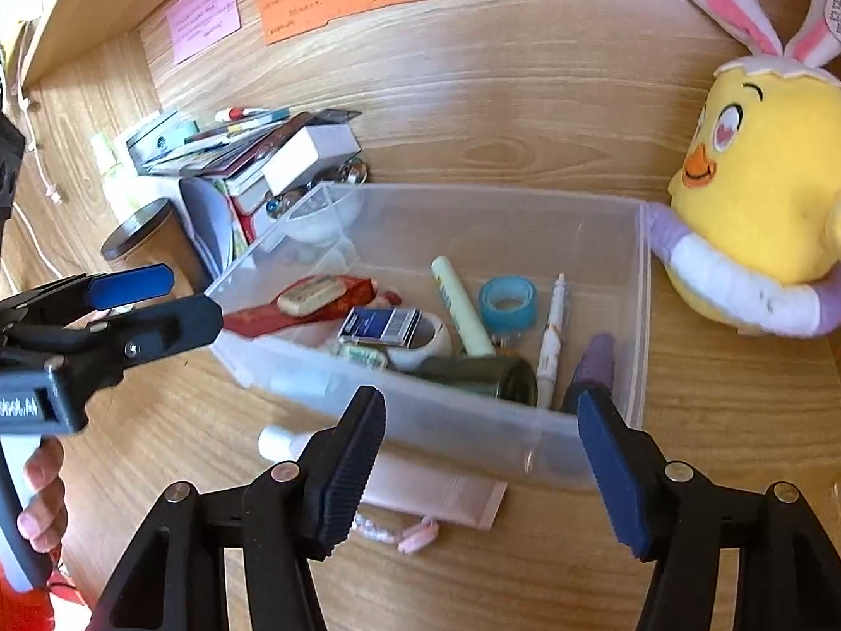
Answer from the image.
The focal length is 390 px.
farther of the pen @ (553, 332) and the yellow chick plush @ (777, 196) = pen
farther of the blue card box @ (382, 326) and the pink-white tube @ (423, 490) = blue card box
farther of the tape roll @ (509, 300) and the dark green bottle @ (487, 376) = tape roll
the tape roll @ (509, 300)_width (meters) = 0.04
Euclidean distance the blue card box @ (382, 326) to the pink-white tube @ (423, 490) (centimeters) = 10
